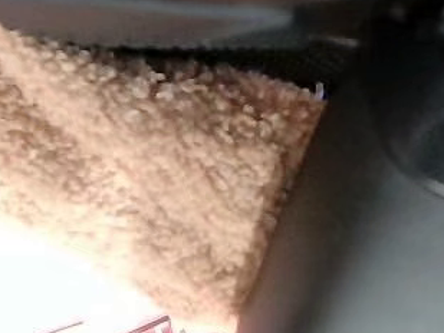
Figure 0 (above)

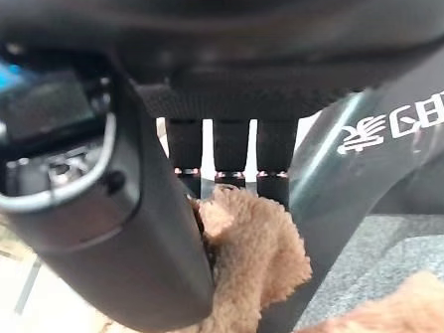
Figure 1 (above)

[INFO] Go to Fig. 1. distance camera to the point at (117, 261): 6 cm
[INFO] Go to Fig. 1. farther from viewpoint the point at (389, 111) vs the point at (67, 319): The point at (389, 111)
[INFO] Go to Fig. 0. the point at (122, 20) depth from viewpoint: 6 cm
